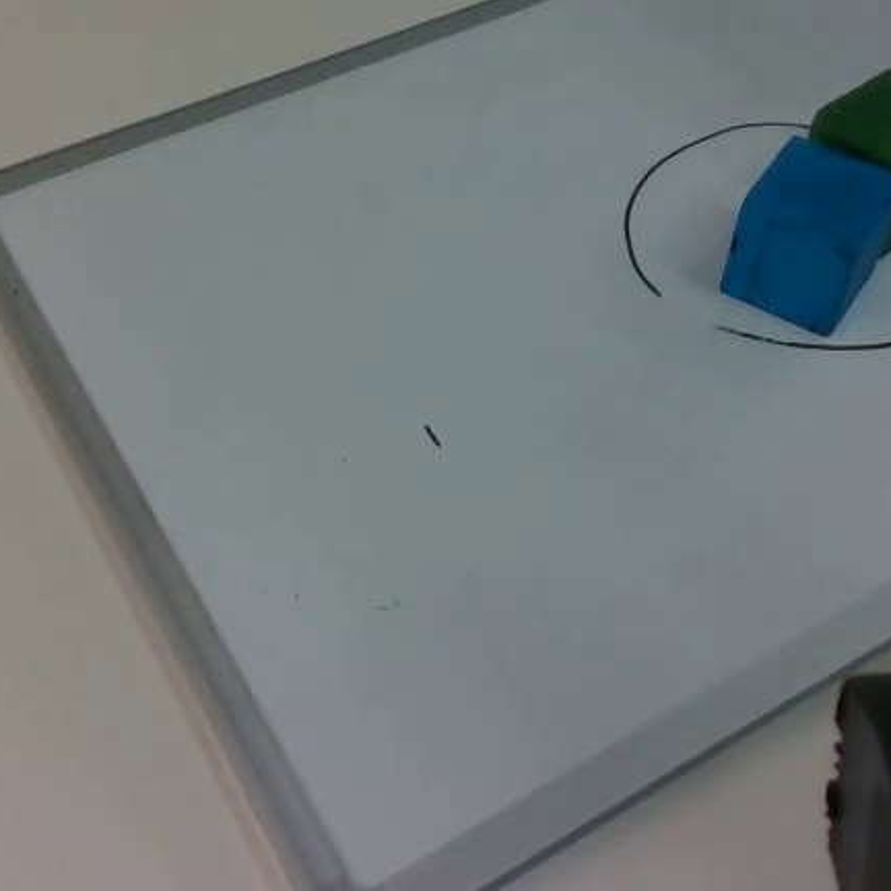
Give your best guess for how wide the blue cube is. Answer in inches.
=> 2.2 inches
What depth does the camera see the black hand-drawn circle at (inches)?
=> 20.2 inches
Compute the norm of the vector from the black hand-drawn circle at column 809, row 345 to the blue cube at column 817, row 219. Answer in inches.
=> 2.2 inches
